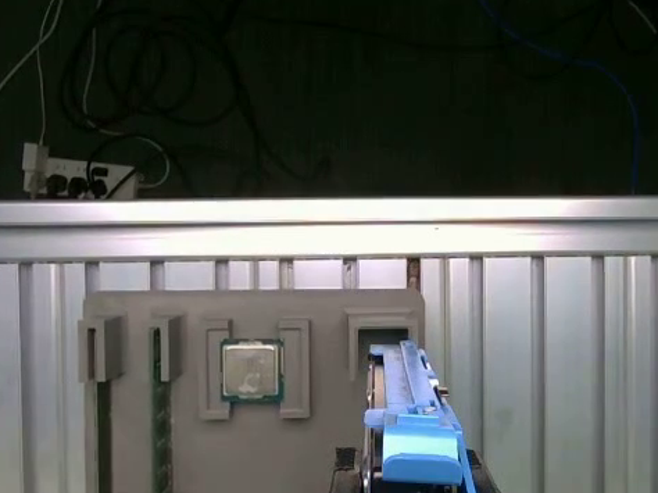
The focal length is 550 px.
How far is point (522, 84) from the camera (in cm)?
117.8
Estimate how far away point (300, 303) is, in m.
0.333
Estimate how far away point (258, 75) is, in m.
1.155
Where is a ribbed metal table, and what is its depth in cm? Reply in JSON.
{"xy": [633, 403], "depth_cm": 35.6}
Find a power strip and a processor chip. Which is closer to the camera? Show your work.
Power strip: at (75, 172), depth ≈ 114.2 cm
Processor chip: at (251, 370), depth ≈ 32.0 cm
Compare the depths: 32.0 < 114.2
Answer: processor chip
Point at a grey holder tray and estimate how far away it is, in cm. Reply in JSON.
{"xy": [315, 474], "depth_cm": 33.3}
